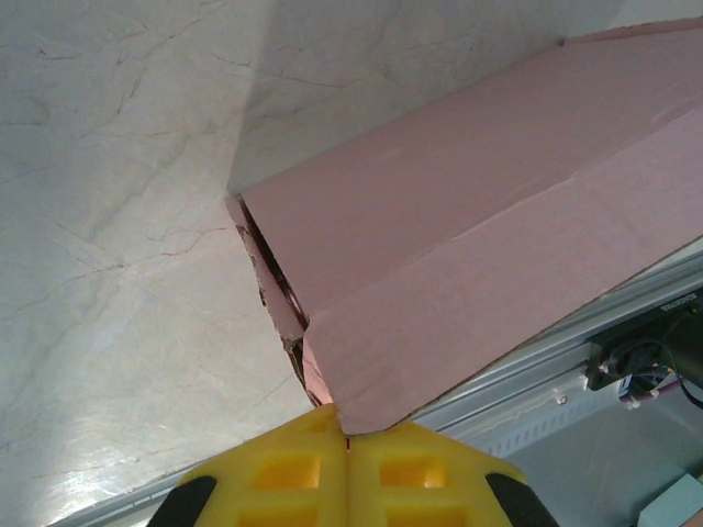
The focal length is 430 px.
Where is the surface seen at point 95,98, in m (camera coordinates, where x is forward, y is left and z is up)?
(0.169, 0.099, 0.066)

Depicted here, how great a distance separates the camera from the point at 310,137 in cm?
20.8

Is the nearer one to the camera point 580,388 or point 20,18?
point 20,18

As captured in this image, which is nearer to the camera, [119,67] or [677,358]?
[119,67]

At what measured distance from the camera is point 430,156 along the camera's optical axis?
15.4 centimetres

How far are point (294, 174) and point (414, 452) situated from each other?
150mm

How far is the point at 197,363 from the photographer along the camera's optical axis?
24.5cm

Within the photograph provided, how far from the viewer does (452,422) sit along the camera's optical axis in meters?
0.371

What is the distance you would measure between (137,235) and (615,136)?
0.626ft

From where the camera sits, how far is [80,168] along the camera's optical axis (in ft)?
0.584

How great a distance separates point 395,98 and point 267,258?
12.4cm

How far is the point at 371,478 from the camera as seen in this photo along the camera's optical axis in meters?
0.063

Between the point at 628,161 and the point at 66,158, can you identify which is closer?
the point at 628,161

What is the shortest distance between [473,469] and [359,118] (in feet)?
0.596

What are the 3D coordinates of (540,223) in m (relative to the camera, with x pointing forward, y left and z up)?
(0.102, -0.047, 0.010)

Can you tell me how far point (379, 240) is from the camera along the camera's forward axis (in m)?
0.115

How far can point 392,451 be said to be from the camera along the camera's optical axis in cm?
7.0

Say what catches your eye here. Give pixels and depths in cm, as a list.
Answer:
- pink rectangular paper box (472, 253): 10.0 cm
